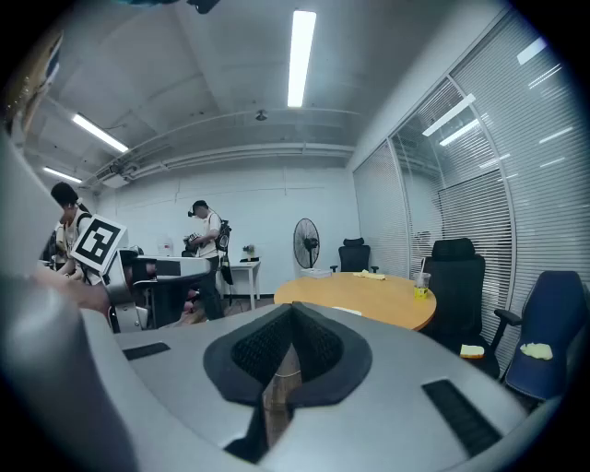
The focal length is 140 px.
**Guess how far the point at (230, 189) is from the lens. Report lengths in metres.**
The point at (230, 189) sits about 2.562 metres away.

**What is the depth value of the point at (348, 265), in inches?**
About 81.5 inches from the camera.

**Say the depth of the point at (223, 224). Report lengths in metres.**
About 1.722 metres from the camera.

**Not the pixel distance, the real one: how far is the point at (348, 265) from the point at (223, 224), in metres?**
Somewhere around 1.922 metres.

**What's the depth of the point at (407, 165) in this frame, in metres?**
I'd estimate 1.246 metres.

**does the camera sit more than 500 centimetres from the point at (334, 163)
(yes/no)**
No

